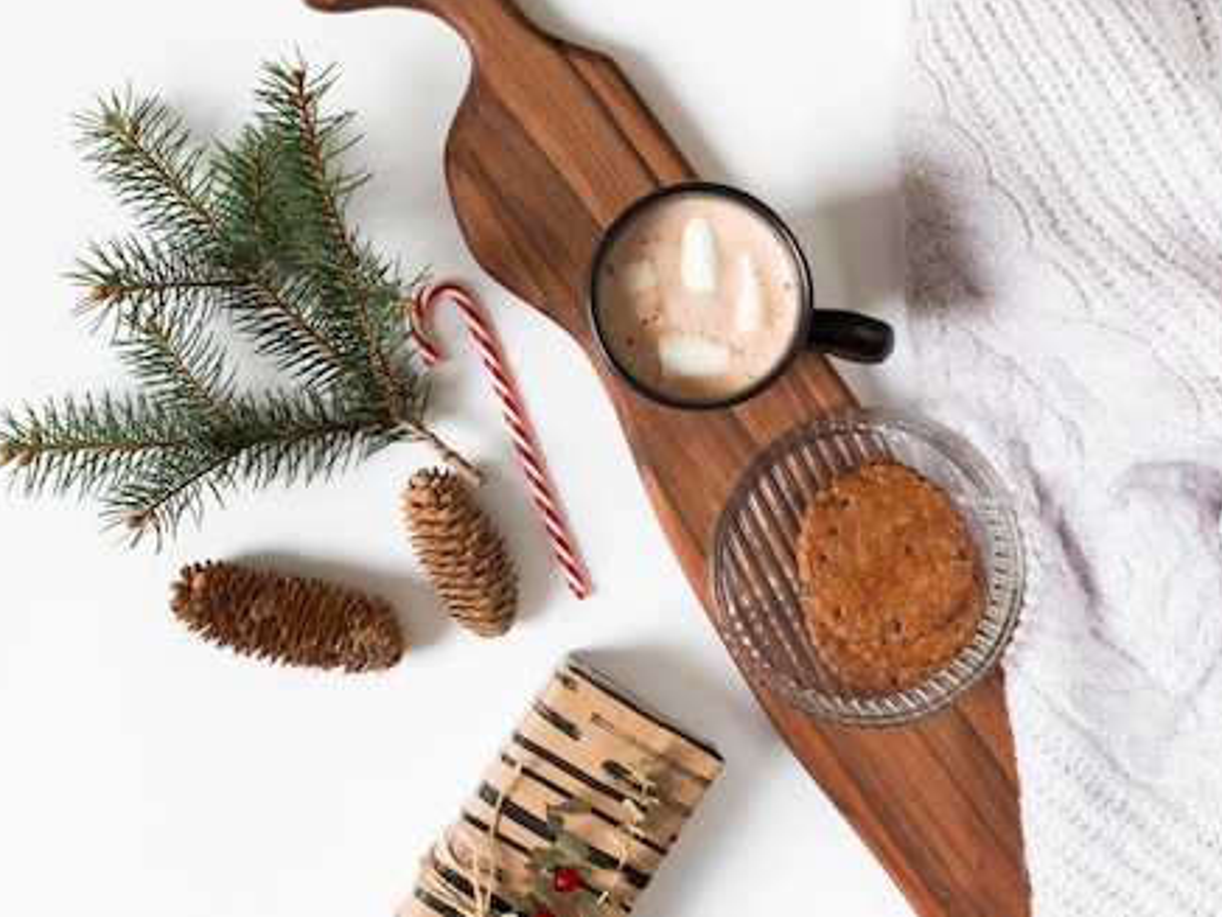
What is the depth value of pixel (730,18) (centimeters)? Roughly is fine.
The camera is 77 centimeters from pixel (730,18).

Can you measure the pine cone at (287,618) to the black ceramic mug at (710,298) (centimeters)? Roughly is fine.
About 21 centimeters, straight-line.

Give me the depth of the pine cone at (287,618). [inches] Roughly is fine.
Depth: 29 inches.

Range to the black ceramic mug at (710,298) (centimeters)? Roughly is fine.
69 centimeters or so.

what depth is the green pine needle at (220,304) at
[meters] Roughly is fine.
Its depth is about 0.75 meters.

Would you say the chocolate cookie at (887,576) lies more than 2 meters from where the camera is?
No

